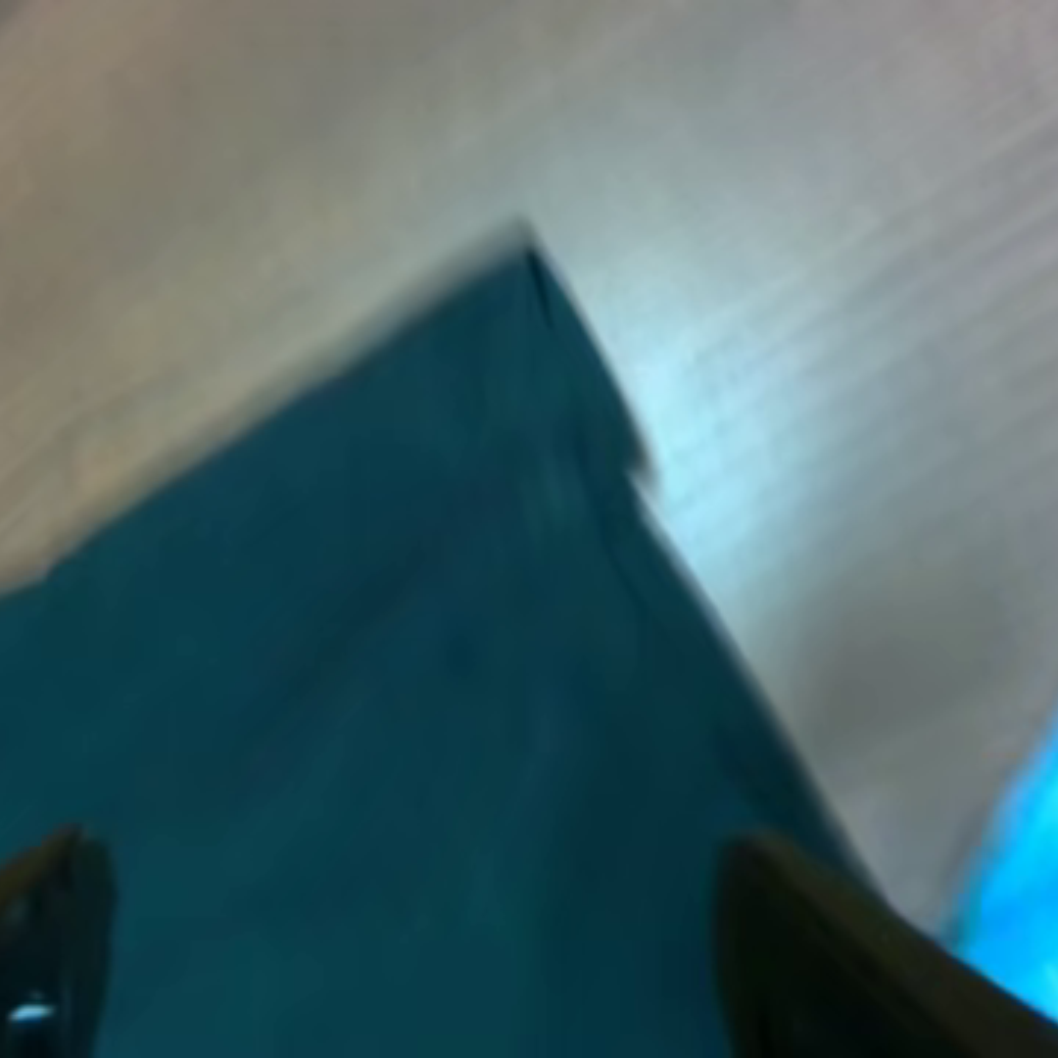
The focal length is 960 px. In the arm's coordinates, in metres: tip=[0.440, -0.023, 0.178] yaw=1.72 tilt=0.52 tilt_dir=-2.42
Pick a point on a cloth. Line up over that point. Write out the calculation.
Cloth: pixel (239, 733)
Where the gripper would land: (608, 652)
Offset right in the image ≈ -0.119 m
Offset up in the image ≈ -0.032 m
Image right, in the arm's axes = (cos(yaw), sin(yaw)) = (cos(1.72), sin(1.72)) = (-0.149, 0.989)
Image up, in the arm's axes = (-sin(yaw), cos(yaw)) = (-0.989, -0.149)
Move = offset right × image right + offset up × image up = -0.119 × (-0.149, 0.989) + (-0.032) × (-0.989, -0.149) = (0.049, -0.113) m
Goal = tip + move = (0.440, -0.023) + (0.049, -0.113) = (0.489, -0.136) m
Length of the move = √(0.049² + (-0.113)²) = 0.123 m
Lined up already (within 0.02 m)? 0.123 ≥ 0.02, so no
